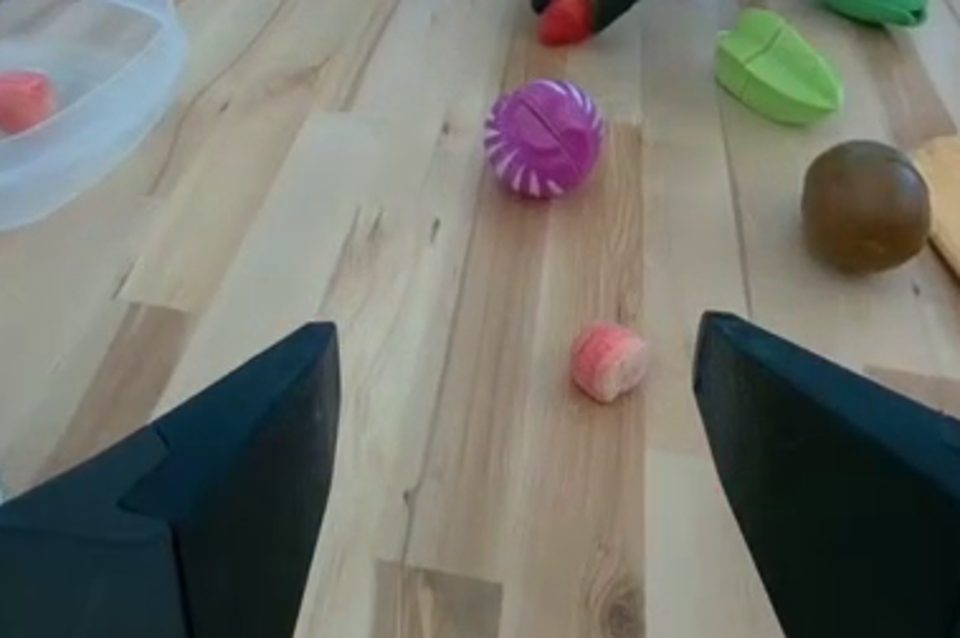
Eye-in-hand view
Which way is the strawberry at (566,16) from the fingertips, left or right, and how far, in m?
Right 0.065m
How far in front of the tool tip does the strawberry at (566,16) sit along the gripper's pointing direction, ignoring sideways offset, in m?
Approximately 0.405m
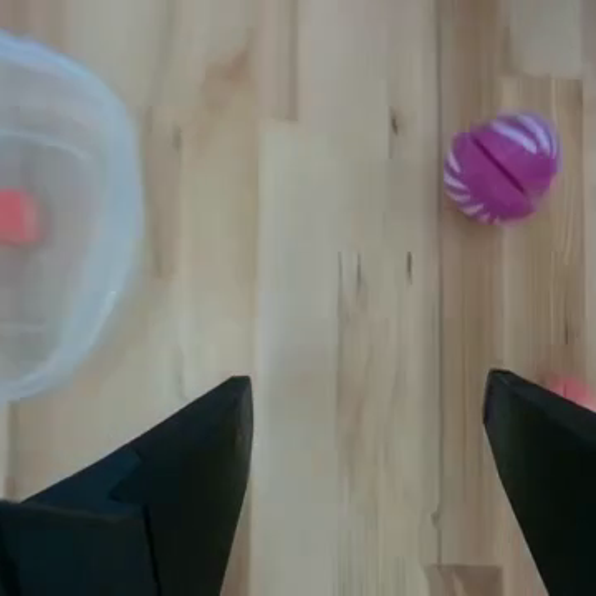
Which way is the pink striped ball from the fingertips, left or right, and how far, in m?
Right 0.074m
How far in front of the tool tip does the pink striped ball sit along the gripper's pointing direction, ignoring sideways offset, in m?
Approximately 0.157m
